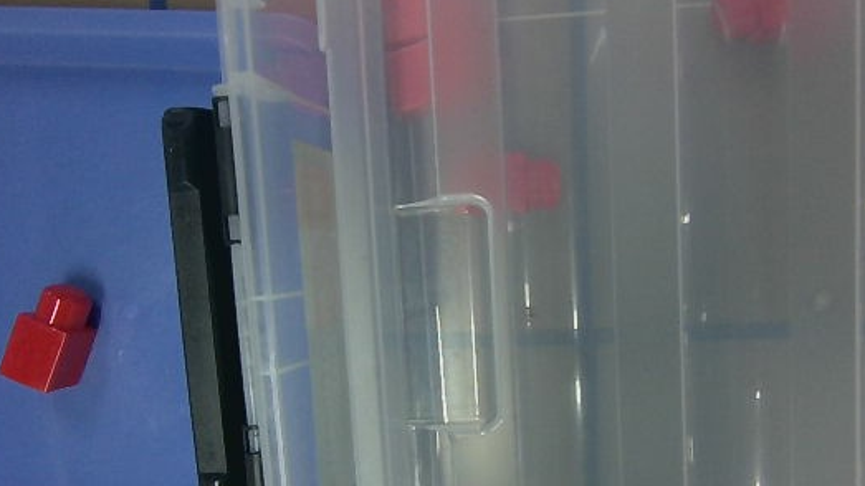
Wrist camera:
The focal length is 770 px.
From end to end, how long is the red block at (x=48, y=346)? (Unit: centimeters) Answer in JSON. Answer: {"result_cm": 5.9}
